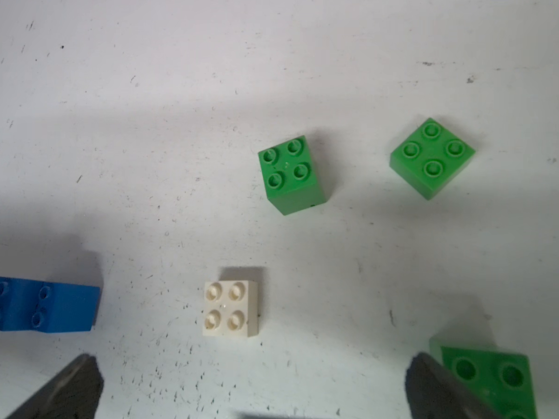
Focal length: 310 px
Input: Suppose the white brick at x=229, y=309 and the lighter green long brick at x=495, y=384 traded spots. Would the white brick at x=229, y=309 then be nearer the camera than the lighter green long brick at x=495, y=384?
Output: yes
Input: Suppose a haze effect is added that grows stronger toward the top of the picture; which of the green cube at x=292, y=174 or the blue lego assembly looks hazier?
Output: the green cube
Input: If this were one lens of a stereo pair, which would show the smaller disparity between left and right images: the blue lego assembly or the lighter green long brick at x=495, y=384?
Output: the blue lego assembly
Input: If this photo were rotated 90 degrees clockwise, would the lighter green long brick at x=495, y=384 be below or above the blue lego assembly?
Output: below
Input: If this photo were rotated 90 degrees clockwise, would the green cube at x=292, y=174 end up below or above the blue lego assembly?
Output: below
Input: After rotating the image 180 degrees, would the blue lego assembly be shown higher than the green cube at x=292, y=174?
Output: yes
